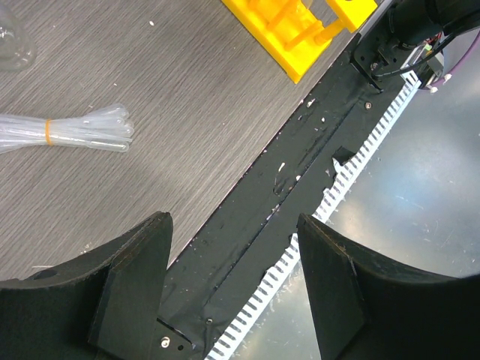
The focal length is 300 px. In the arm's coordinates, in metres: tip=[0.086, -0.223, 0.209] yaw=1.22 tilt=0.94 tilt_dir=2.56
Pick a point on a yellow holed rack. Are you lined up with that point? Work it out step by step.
Yellow holed rack: at (295, 37)
Going straight down, the gripper lands at: (183, 201)
Error right in the picture: about 0.128 m
Error up in the picture: about 0.195 m
Picture right, in the arm's axes = (cos(yaw), sin(yaw)) = (cos(1.22), sin(1.22)) = (0.344, 0.939)
Picture up, in the arm's axes = (-sin(yaw), cos(yaw)) = (-0.939, 0.344)
Move = error right * picture right + error up * picture up = 0.128 * (0.344, 0.939) + 0.195 * (-0.939, 0.344) = (-0.139, 0.187) m
Goal = tip + move = (0.086, -0.223) + (-0.139, 0.187) = (-0.053, -0.036) m
Length of the move = sqrt((-0.139)^2 + 0.187^2) = 0.233 m
Lined up (within 0.02 m)? 0.233 >= 0.02, so no
